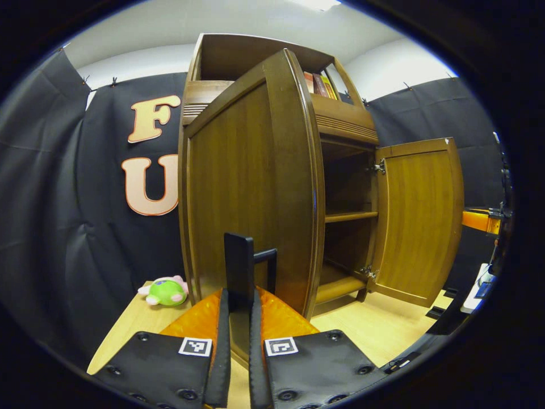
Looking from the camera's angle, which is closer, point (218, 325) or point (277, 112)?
point (218, 325)

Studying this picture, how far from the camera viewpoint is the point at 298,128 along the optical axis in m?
0.120

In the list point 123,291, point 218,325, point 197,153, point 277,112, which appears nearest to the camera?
point 218,325

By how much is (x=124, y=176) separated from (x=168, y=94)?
57.0 centimetres

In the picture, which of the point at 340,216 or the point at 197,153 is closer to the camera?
the point at 197,153

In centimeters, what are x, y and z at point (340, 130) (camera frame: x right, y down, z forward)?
(19.0, -21.9, 42.3)

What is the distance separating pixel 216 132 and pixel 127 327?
634mm

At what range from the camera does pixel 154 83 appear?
662 mm

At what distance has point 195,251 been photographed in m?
0.319

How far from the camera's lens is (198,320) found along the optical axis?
0.249 feet

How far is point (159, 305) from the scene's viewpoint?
480mm

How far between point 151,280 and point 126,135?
34.42 inches

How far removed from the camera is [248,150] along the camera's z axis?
0.554ft

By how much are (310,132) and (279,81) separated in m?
0.068

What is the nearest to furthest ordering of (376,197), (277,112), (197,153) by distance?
(277,112), (197,153), (376,197)

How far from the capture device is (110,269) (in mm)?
573

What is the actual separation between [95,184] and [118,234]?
31.6cm

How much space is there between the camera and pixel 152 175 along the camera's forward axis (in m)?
0.676

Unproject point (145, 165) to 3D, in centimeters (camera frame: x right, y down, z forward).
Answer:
(-56.9, -21.2, 65.8)

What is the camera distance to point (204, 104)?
0.988 feet

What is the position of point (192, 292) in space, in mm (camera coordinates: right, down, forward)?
(-172, 228, 336)

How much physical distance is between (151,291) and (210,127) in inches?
25.40

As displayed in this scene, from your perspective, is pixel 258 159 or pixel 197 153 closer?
pixel 258 159
